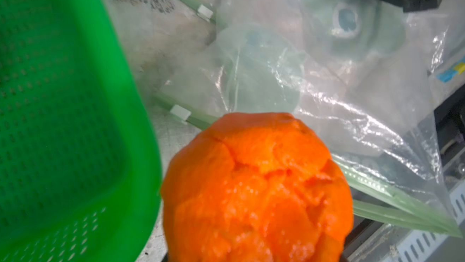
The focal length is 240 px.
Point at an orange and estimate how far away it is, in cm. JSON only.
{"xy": [256, 211], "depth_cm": 6.3}
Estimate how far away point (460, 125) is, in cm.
31.1
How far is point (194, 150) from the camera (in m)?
0.073
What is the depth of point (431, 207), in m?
0.291
